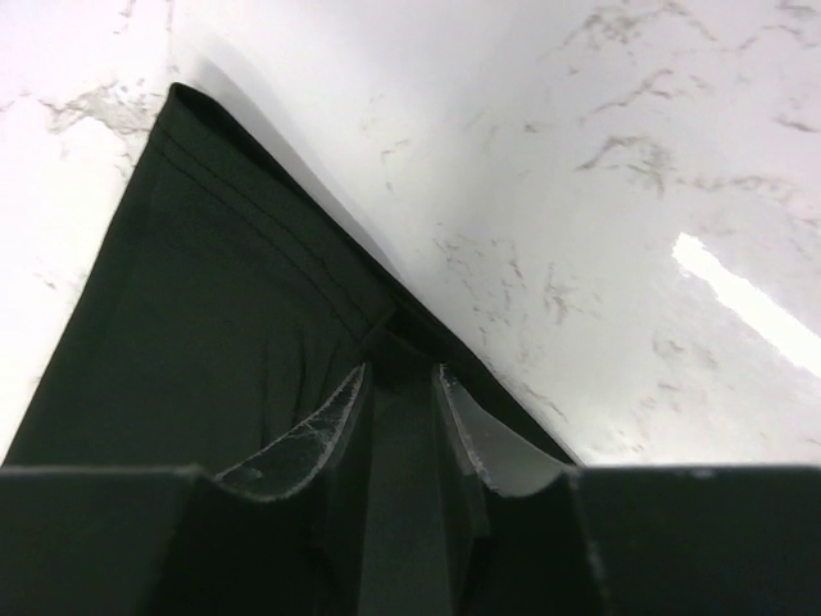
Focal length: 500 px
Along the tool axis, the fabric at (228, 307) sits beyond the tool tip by 36 millimetres.
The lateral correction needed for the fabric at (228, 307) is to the left.
